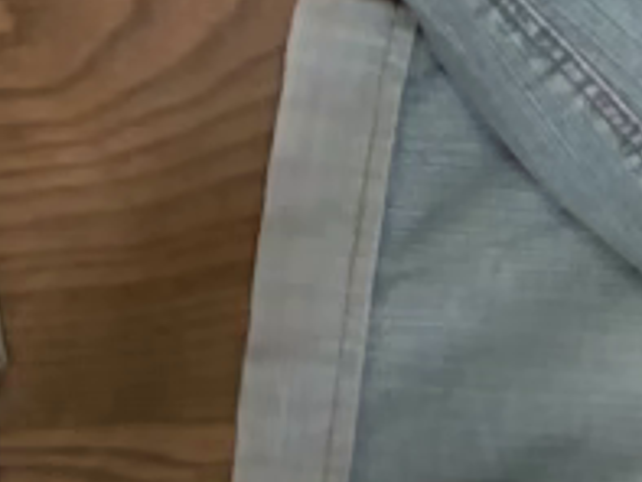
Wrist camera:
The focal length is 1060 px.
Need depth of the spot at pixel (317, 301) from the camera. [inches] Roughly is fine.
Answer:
12 inches
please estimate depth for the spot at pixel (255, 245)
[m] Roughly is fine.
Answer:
0.31 metres
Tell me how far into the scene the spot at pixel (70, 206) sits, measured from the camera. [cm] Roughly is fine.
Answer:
31 centimetres
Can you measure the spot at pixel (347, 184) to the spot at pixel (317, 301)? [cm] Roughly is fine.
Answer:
3 centimetres
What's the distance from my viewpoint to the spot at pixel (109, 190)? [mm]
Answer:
311 millimetres
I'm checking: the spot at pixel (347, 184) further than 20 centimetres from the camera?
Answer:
yes
